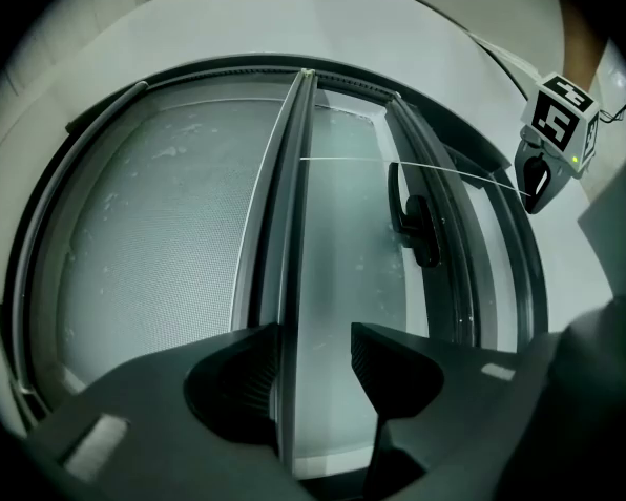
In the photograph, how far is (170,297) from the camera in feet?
0.613

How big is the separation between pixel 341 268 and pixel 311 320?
0.088 meters

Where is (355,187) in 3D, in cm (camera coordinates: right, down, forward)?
(8.0, -11.9, 28.1)

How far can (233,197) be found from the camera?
245mm

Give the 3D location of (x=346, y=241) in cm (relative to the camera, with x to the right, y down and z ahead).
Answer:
(5.2, -1.5, 24.7)

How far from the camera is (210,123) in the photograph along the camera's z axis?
293 millimetres

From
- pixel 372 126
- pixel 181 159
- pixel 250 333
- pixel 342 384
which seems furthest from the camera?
pixel 372 126

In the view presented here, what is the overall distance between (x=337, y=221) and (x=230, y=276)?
0.185 m

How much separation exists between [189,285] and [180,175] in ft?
0.724

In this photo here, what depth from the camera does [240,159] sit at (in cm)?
27.1

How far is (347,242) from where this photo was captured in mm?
247

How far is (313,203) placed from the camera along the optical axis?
259 millimetres

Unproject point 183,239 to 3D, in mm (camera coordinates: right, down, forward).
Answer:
(-208, -17, 214)

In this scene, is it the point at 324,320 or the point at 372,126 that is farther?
the point at 372,126

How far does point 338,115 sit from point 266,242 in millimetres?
467

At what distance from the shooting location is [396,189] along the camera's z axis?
0.751 feet

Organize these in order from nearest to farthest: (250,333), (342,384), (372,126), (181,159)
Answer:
(250,333), (342,384), (181,159), (372,126)

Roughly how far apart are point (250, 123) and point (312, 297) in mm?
413

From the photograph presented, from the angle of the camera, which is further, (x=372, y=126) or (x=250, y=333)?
(x=372, y=126)

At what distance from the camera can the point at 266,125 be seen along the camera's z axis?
0.311 metres

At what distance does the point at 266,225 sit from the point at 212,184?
0.226 meters

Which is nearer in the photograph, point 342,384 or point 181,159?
point 342,384

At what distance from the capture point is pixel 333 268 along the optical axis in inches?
9.12
